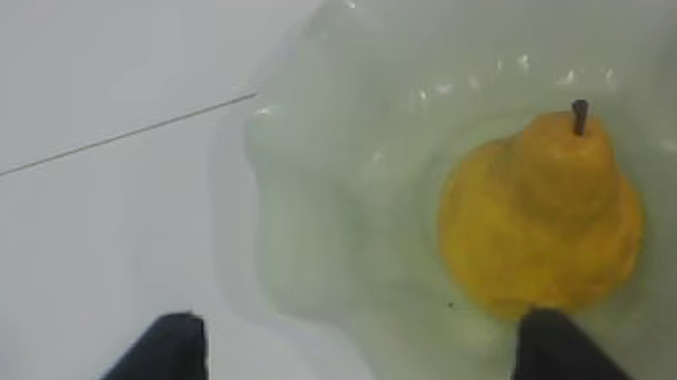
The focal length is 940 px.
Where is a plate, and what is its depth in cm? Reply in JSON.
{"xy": [361, 85], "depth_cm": 41.6}
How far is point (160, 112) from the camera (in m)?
0.47
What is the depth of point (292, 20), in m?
0.49
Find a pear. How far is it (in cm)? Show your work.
Pixel: (539, 219)
Opposite edges: (497, 141), (581, 309)
Span in the image = sqrt((581 - 497)^2 + (309 - 141)^2) = 188 px
True span ≈ 6.8 cm
Depth = focal length * true span / span in the image = 940 * 6.8 / 188 = 34.0 cm
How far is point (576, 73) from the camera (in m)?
0.42
